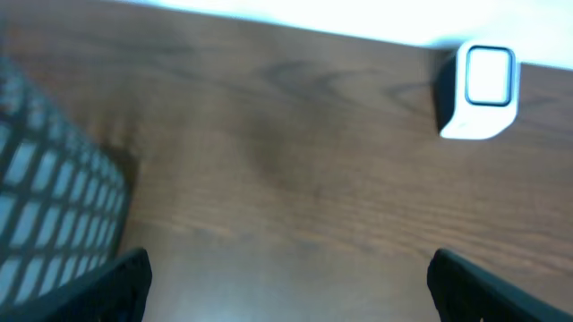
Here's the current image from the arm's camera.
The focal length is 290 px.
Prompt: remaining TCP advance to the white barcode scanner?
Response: About 330 mm

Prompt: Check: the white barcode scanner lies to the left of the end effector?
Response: Nope

